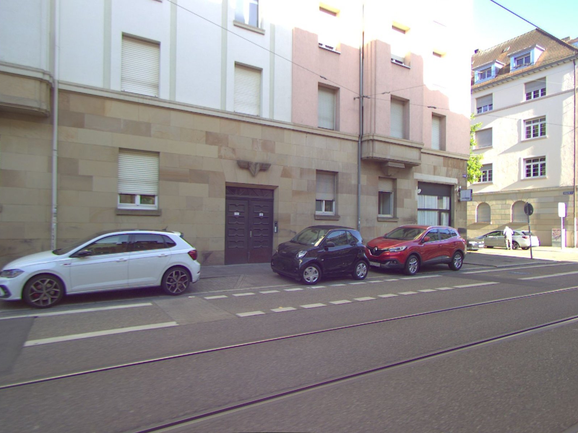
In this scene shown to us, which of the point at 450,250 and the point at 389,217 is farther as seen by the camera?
the point at 389,217

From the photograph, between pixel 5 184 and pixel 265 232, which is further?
pixel 265 232

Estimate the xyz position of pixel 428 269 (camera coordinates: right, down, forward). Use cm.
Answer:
(498, 184, 1296)

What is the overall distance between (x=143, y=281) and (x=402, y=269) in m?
8.16

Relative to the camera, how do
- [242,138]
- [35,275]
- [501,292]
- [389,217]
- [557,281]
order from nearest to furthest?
[35,275] < [501,292] < [557,281] < [242,138] < [389,217]

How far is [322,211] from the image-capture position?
1535 cm

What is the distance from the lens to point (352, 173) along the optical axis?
1594 cm

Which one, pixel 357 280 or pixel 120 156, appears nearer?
pixel 357 280

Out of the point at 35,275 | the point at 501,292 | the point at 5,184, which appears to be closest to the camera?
the point at 35,275

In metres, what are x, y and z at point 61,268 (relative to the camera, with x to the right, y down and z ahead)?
(-4.46, 0.98, 6.81)

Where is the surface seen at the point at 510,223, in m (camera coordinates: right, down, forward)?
(19.83, 0.66, 32.75)

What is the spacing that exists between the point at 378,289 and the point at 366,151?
335 inches

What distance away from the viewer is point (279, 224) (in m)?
13.9

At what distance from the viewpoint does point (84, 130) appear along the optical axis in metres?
10.3

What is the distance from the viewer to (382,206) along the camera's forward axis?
714 inches

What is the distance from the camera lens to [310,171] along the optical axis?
1475 cm

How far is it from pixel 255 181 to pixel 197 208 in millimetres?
2489

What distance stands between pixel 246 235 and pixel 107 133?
5.76 m

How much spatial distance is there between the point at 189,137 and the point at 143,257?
5.56 metres

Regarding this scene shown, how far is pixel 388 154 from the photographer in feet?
53.8

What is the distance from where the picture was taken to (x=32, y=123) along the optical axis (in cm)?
962

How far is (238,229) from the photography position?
13315 mm

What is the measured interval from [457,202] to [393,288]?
13.4m
